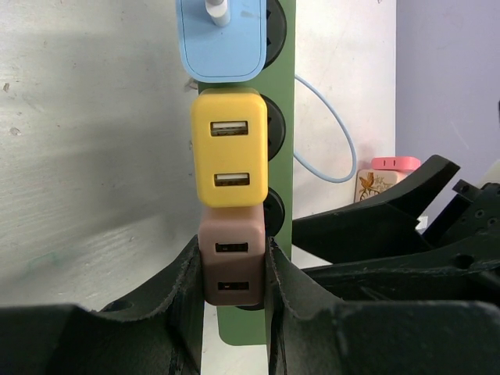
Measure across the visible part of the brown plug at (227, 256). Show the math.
Actual size ≈ 2.4 cm
Opposite edges: (201, 258), (263, 254)
Size in the image = sqrt((263 - 201)^2 + (258 - 254)^2) = 62 px
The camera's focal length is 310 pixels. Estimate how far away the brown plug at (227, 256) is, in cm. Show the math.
Distance = focal length * actual size / size in the image = 310 * 2.4 / 62 = 12.0 cm
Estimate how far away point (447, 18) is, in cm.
51.0
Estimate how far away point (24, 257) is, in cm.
14.1
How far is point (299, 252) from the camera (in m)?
0.331
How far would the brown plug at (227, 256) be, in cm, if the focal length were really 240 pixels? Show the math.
Distance = focal length * actual size / size in the image = 240 * 2.4 / 62 = 9.3 cm
